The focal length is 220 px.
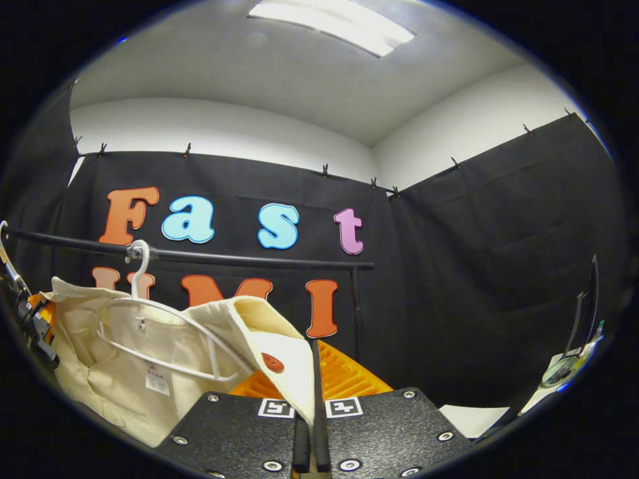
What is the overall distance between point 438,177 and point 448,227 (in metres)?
0.428

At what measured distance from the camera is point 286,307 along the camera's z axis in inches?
34.56

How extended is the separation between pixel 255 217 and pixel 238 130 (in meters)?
1.341

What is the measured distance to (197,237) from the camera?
2.595 feet

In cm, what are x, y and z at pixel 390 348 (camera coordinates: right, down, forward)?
(40.8, 68.4, 100.5)

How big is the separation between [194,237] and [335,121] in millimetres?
2213

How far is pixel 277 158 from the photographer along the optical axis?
181.1 cm

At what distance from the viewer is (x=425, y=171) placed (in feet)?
5.773

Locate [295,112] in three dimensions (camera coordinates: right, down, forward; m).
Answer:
(-0.240, -1.627, 2.005)

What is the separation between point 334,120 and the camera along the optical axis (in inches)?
84.23

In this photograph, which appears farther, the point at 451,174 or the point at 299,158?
the point at 299,158

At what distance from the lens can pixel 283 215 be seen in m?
1.011

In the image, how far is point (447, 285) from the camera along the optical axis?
1025 millimetres

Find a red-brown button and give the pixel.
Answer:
(272, 362)

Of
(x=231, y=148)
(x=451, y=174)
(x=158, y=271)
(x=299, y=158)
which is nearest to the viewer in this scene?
(x=158, y=271)

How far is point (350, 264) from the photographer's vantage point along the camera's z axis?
0.443 meters

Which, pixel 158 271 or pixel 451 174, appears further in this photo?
pixel 451 174

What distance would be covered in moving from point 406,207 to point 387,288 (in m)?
0.675
